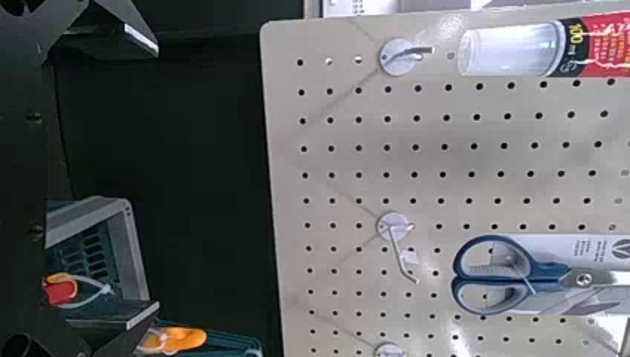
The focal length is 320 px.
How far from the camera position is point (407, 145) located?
1.072ft

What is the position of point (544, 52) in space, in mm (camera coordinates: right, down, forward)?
(144, -82, 203)

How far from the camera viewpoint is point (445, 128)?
31.9 cm

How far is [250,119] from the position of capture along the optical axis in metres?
0.353

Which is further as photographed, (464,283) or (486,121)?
(486,121)

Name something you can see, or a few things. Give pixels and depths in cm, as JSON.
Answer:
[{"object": "crate", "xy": [92, 238], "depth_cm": 28.7}]

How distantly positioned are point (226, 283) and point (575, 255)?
0.366m

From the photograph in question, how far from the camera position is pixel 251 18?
1.086ft

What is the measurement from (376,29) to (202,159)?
23.2 centimetres

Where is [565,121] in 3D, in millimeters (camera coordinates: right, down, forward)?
(237, -59, 306)

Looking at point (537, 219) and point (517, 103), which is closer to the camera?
point (517, 103)

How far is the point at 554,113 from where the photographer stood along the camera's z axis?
1.001 feet

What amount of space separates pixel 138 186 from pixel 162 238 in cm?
7.1

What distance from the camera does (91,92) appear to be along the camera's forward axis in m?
0.365

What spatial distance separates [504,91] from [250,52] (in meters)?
0.255

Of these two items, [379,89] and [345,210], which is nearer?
[379,89]

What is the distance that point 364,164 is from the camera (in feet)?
1.105

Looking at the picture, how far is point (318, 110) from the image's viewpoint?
1.074ft
